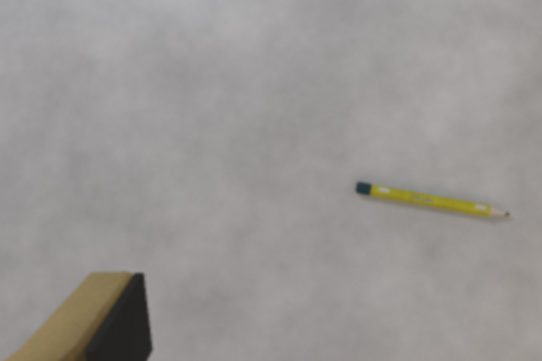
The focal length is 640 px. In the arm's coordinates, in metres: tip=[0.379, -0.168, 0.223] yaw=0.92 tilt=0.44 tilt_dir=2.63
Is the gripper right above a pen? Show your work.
Pen: pixel (428, 200)
Spot straight below the gripper: (386, 251)
Error right in the picture ~ 0.026 m
Error up in the picture ~ 0.031 m
Picture right, in the arm's axes = (cos(yaw), sin(yaw)) = (cos(0.92), sin(0.92)) = (0.606, 0.796)
Picture up, in the arm's axes = (-sin(yaw), cos(yaw)) = (-0.796, 0.606)
Move = error right * picture right + error up * picture up = 0.026 * (0.606, 0.796) + 0.031 * (-0.796, 0.606) = (-0.009, 0.039) m
Goal = tip + move = (0.379, -0.168) + (-0.009, 0.039) = (0.370, -0.129) m
Distance to move = sqrt((-0.009)**2 + 0.039**2) = 0.040 m
Lined up (within 0.02 m)? 0.040 >= 0.02, so no
